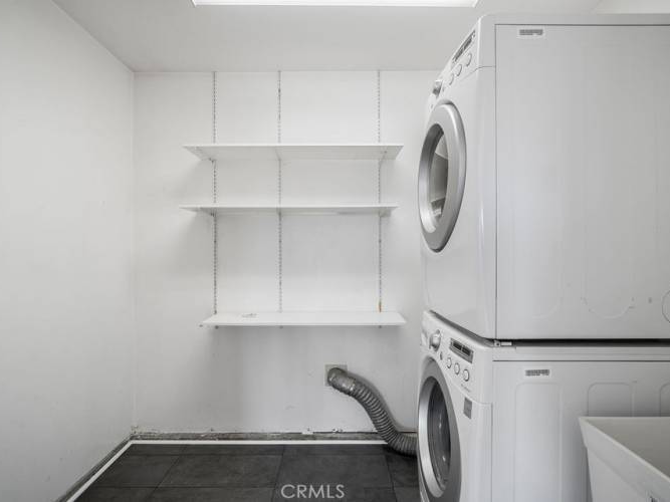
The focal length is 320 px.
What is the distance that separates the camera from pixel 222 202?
6.89 ft

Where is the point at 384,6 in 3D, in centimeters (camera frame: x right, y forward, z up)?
(23, 149, 115)

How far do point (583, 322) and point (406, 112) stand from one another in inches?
63.7

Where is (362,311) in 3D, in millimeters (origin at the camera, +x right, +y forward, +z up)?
(182, 2085, -397)

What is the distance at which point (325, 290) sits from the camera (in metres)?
2.11

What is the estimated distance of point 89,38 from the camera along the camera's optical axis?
5.75 feet

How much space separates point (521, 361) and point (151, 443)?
2257 mm

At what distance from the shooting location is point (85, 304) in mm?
1727

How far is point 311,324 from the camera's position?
1785 mm

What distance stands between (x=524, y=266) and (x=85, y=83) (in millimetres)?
2252

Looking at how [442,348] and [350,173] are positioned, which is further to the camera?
[350,173]

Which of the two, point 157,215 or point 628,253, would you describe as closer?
point 628,253

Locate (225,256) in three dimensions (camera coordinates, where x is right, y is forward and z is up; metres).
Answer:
(-0.72, 2.12, -0.04)

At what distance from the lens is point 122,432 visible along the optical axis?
6.55ft

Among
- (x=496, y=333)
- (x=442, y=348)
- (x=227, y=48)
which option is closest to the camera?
(x=496, y=333)

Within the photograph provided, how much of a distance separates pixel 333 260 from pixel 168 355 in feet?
4.14

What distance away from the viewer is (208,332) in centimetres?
211

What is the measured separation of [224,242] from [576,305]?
6.16ft

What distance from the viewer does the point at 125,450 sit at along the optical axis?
1993mm

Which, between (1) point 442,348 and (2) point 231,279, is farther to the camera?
(2) point 231,279

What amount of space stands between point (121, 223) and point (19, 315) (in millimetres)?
783

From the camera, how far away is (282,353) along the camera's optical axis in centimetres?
210

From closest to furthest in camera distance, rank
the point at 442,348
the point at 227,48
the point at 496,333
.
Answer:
the point at 496,333
the point at 442,348
the point at 227,48
